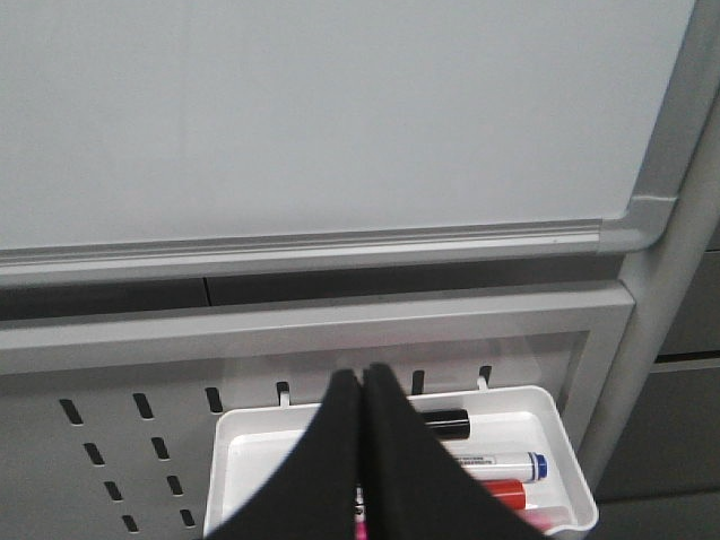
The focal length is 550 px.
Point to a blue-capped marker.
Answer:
[502,462]

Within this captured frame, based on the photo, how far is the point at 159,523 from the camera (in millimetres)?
412

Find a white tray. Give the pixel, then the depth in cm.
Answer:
(242,433), 36.1 cm

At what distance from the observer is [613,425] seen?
1.249ft

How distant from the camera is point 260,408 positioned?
13.79 inches

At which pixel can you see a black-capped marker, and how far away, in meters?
(450, 424), 0.351 meters

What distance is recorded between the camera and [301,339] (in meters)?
0.309

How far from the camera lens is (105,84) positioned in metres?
0.229

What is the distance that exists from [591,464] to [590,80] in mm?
289

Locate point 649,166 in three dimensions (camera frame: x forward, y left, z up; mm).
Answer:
(268, -140, 50)

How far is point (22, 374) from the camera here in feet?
1.015

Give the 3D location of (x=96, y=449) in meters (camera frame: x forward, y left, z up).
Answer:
(0.362, 0.169, -0.115)

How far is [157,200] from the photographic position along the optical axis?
265 millimetres

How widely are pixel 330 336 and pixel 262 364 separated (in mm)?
46

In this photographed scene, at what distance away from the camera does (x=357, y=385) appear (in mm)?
105

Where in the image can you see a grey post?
(677, 225)

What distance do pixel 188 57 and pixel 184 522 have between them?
33.7 cm

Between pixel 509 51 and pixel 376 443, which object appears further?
pixel 509 51

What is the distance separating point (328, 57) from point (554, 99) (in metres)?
0.104

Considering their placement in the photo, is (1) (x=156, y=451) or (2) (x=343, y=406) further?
(1) (x=156, y=451)

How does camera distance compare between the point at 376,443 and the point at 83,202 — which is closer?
the point at 376,443
